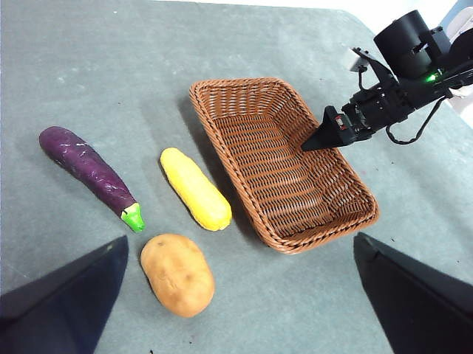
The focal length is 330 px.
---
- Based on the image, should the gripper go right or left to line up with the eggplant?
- left
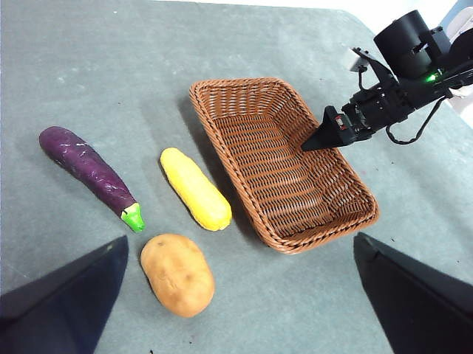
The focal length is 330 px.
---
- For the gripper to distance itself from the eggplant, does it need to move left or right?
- right
